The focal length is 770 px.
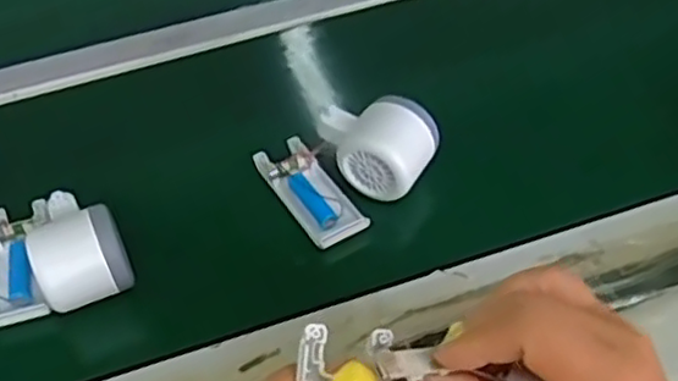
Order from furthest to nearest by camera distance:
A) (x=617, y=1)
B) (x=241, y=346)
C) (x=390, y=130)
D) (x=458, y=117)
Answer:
(x=458, y=117) > (x=617, y=1) > (x=390, y=130) > (x=241, y=346)

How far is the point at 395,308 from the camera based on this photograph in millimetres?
486

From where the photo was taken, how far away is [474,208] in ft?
4.101

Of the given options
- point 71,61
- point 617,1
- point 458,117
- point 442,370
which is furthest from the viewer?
point 458,117

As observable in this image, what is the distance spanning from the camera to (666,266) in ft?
1.622

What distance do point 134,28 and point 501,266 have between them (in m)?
0.528

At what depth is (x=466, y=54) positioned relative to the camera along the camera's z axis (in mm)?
1109

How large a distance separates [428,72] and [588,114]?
241mm

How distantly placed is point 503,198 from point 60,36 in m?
0.709

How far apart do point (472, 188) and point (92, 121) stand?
619 mm

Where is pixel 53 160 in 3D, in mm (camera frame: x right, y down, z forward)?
(-314, -32, 839)

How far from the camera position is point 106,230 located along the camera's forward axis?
48.2 cm

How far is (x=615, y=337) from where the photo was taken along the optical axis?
28.9 cm

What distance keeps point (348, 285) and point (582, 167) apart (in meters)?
0.741

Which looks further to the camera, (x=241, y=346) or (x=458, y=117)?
(x=458, y=117)

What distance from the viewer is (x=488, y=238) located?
128.1cm

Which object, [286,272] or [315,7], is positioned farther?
[315,7]

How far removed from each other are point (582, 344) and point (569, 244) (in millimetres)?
246

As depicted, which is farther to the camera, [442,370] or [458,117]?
[458,117]

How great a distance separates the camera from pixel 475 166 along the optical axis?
3.984 feet

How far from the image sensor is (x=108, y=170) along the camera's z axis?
0.865 metres

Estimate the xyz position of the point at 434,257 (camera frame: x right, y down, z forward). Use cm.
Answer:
(16.1, 11.3, 129.7)

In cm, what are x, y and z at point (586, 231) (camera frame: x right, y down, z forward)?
(16.9, 2.8, 52.8)
